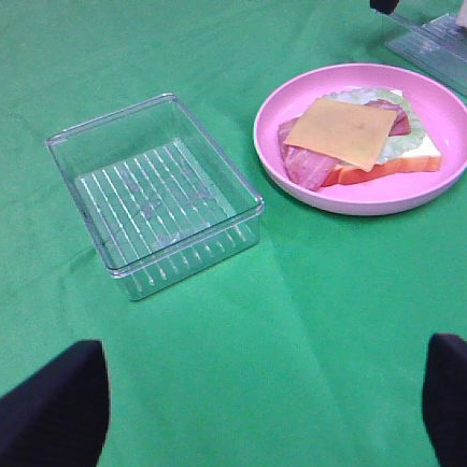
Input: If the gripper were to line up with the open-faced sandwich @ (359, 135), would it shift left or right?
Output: The open-faced sandwich @ (359, 135)? right.
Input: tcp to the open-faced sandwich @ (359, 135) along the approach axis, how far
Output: The open-faced sandwich @ (359, 135) is 401 millimeters ahead.
